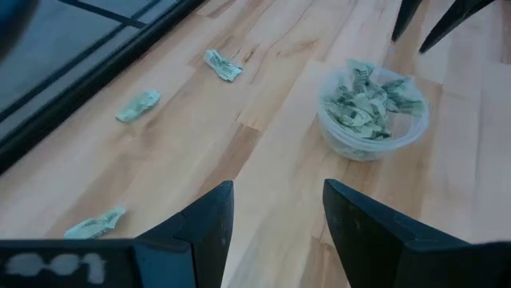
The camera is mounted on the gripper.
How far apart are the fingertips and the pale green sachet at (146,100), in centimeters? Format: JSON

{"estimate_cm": 26.7}

